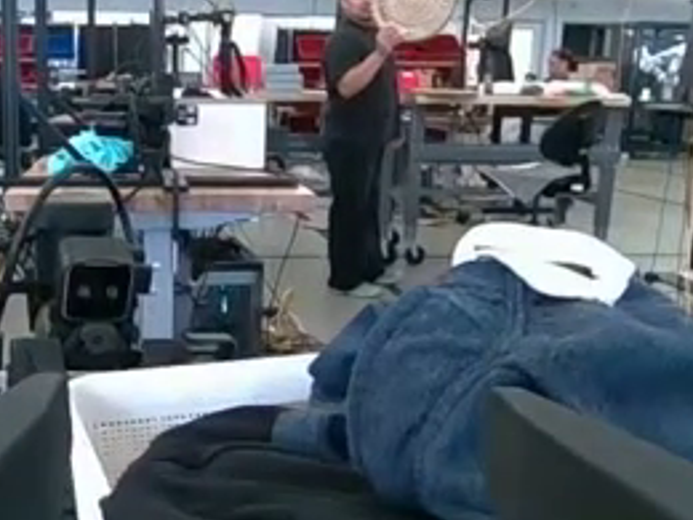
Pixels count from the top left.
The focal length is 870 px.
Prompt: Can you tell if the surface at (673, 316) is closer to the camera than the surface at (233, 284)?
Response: yes

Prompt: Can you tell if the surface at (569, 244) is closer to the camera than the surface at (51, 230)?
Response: yes

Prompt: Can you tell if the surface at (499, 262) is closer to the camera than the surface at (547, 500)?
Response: no

